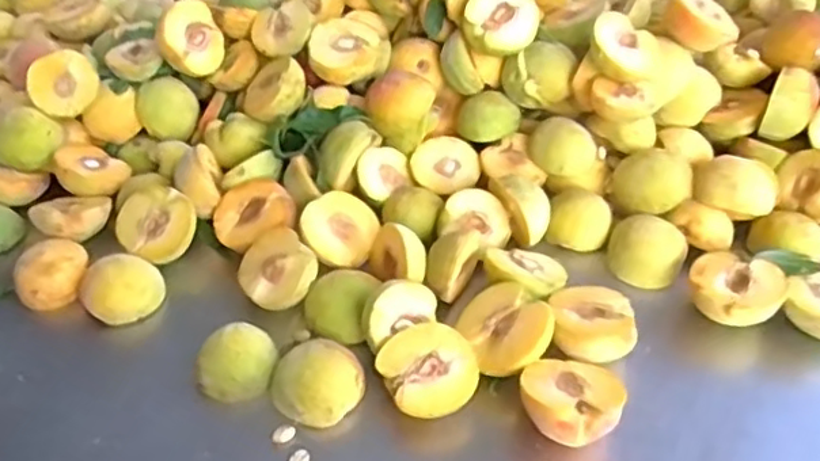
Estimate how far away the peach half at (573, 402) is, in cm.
50.2
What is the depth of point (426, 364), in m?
0.504
